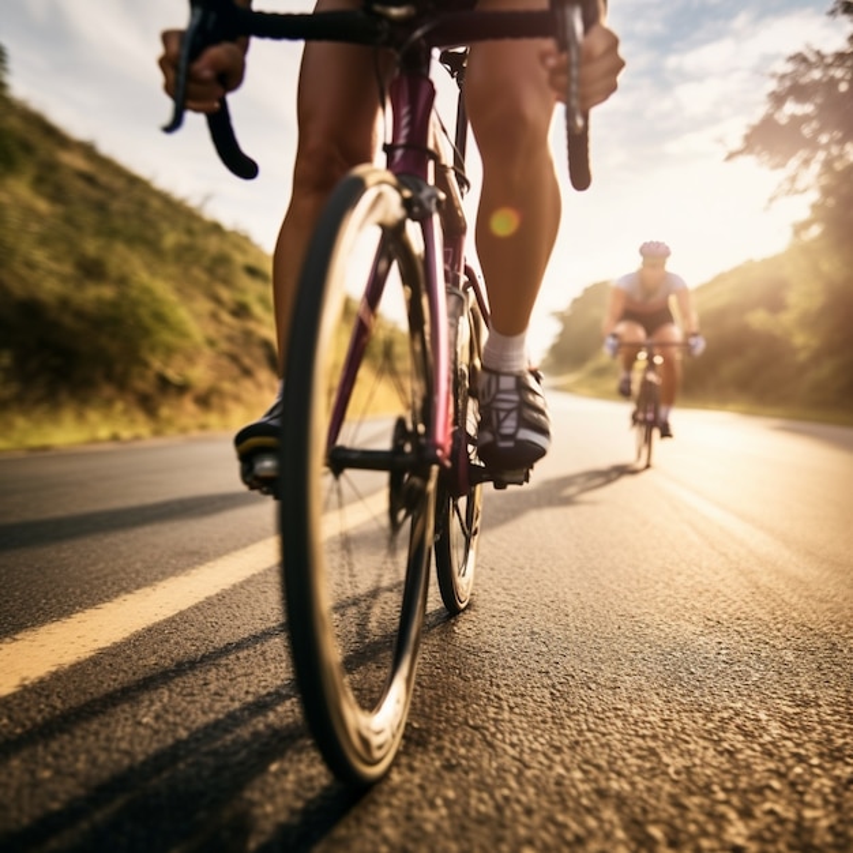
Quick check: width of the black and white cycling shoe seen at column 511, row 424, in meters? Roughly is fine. 0.1
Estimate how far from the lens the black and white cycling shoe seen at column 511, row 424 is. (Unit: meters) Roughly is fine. 1.4
